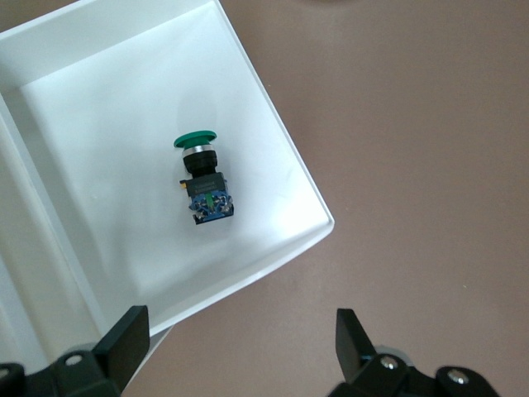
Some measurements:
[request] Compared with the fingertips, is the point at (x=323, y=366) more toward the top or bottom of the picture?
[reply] bottom
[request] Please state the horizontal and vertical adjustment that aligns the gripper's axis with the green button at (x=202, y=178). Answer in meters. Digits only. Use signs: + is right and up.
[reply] (-0.045, 0.065)
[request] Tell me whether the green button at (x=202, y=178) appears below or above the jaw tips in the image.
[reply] above
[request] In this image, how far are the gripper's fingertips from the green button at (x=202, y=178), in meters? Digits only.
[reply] 0.148
